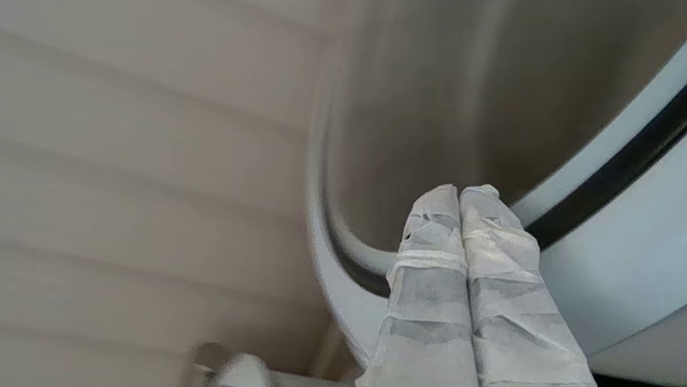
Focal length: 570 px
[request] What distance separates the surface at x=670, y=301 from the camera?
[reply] Its depth is about 112 millimeters.
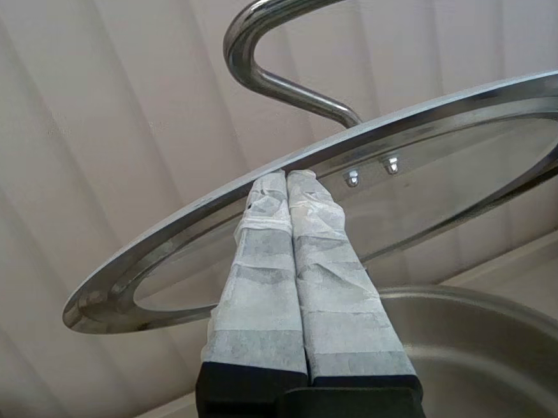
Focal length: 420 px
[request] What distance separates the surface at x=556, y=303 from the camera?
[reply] Its depth is about 479 millimeters.
